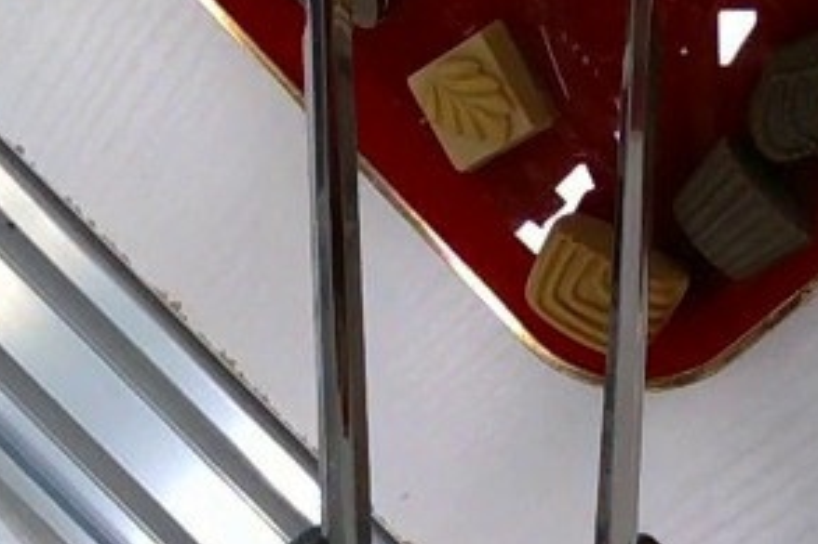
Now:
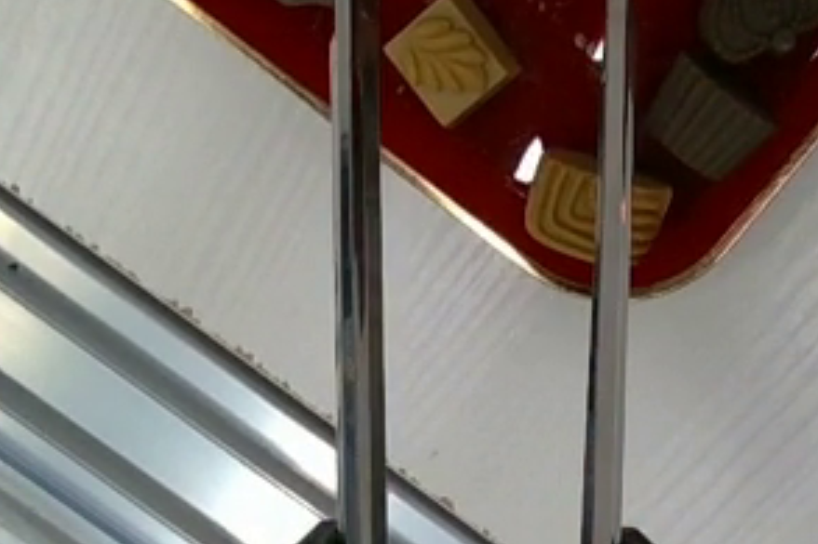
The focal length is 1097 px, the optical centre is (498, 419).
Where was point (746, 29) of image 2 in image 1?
[795, 128]
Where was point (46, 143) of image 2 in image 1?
[55, 109]
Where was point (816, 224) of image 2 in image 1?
out of view
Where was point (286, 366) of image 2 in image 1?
[267, 380]
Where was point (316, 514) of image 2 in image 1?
[290, 533]
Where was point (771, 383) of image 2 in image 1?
[765, 494]
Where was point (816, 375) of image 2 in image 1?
[814, 495]
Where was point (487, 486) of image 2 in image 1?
[453, 540]
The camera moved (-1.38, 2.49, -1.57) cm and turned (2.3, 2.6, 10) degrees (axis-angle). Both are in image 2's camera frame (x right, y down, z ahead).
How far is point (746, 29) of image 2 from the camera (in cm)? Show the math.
Same point in image 1: (795, 128)
Lens distortion: small
Without the rotation = (795, 128) rotated by (-2.3, -2.6, -10) degrees = (690, 135)
Disparity in y = 135 − 29 = 106 px
Pixels from centre = 135 − 419 = -284 px
Depth = (focal length × move down − pixels from centre × move ahead) ÷ disparity = (1097 × 2.49 − (-284) × (-1.57)) ÷ 106 = (2731.53 − 445.88) ÷ 106 = 2285.65 ÷ 106 = 21.6 cm
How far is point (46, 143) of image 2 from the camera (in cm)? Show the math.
Same point in image 1: (55, 109)
Lens distortion: small
Without the rotation = (55, 109) rotated by (-2.3, -2.6, -10) degrees = (-44, 236)
Disparity in y = 236 − 143 = 93 px
Pixels from centre = 236 − 419 = -183 px
Depth = (focal length × move down − pixels from centre × move ahead) ÷ disparity = (1097 × 2.49 − (-183) × (-1.57)) ÷ 93 = (2731.53 − 287.31) ÷ 93 = 2444.22 ÷ 93 = 26.3 cm
